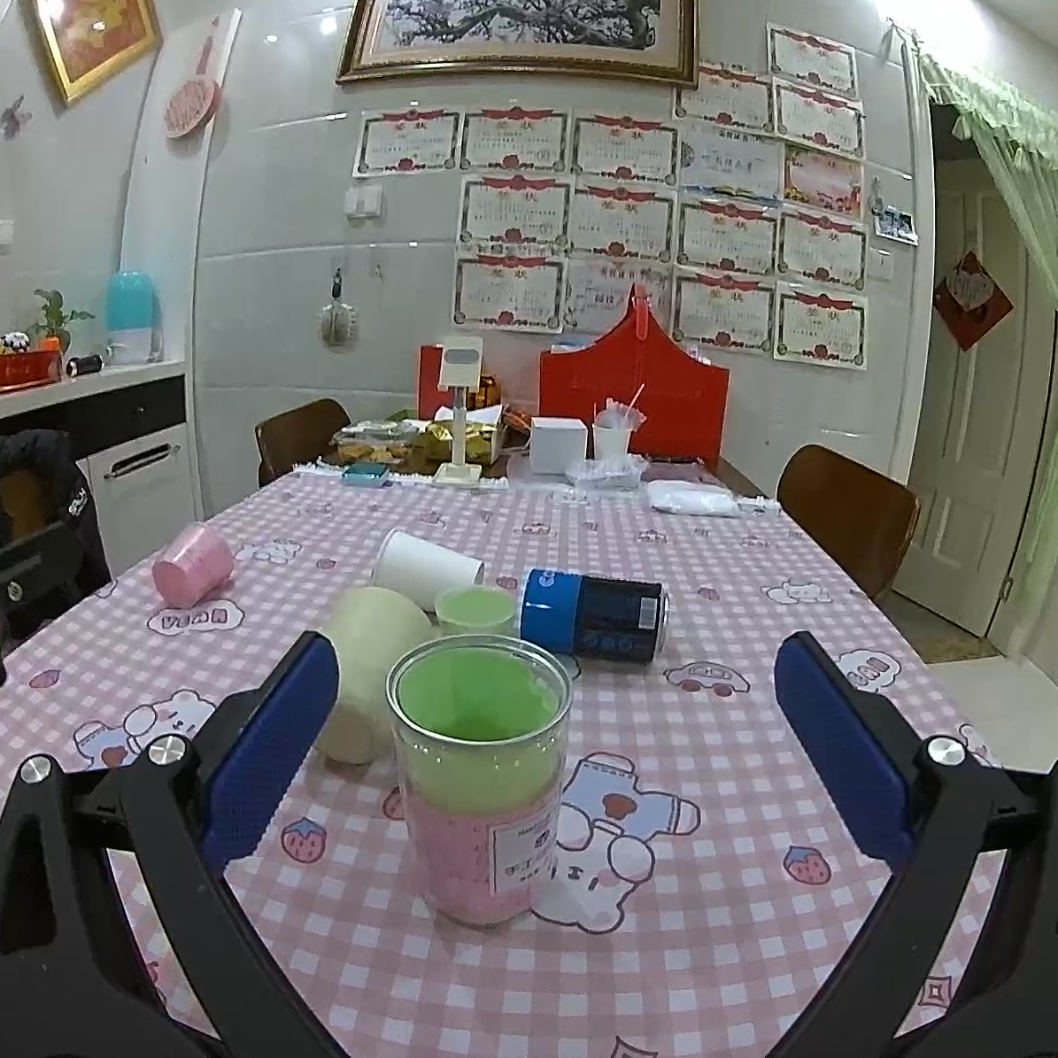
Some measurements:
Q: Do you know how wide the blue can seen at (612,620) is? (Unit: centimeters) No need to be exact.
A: 6 centimeters
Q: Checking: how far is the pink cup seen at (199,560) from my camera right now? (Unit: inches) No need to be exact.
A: 17 inches
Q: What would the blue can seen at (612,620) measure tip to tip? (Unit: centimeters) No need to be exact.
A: 11 centimeters
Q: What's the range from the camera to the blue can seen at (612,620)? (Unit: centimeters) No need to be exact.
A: 41 centimeters
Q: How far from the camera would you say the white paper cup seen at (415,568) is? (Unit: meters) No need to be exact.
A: 0.46 meters
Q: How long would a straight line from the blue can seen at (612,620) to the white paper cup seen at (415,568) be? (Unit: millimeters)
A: 174 millimeters
